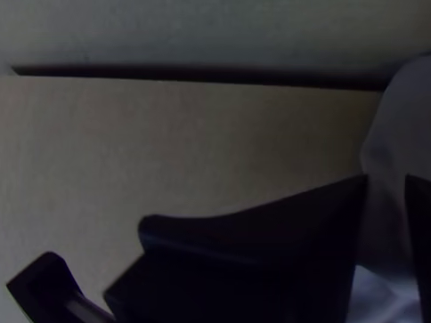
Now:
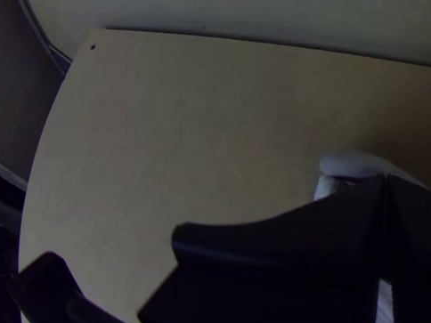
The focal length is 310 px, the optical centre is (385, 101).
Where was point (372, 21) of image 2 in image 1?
[332, 4]
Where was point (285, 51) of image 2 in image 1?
[174, 84]
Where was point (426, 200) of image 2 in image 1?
on the gripper
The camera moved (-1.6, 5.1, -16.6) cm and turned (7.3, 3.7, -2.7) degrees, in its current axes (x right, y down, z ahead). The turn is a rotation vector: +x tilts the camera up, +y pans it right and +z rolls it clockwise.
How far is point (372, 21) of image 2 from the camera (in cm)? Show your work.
Match in image 1: (332, 4)
Lens distortion: too large to triangulate
Depth ~ 29.2 cm
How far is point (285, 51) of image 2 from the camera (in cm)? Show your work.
Match in image 1: (174, 84)
Lens distortion: too large to triangulate
Depth ~ 28.6 cm
